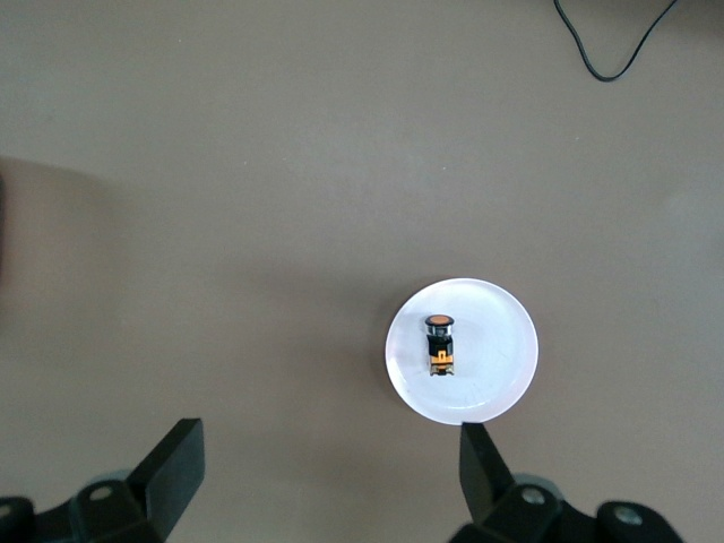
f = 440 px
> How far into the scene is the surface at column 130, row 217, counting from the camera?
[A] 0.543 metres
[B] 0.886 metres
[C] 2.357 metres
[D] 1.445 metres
A
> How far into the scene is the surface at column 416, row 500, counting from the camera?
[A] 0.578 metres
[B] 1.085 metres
A
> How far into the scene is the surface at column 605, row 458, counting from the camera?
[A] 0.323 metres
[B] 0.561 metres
B
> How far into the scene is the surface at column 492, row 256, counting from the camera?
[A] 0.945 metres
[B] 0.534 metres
B
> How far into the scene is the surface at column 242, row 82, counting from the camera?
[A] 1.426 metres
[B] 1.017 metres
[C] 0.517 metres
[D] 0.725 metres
C
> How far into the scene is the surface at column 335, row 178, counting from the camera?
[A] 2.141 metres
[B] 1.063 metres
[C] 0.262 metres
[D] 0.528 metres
D
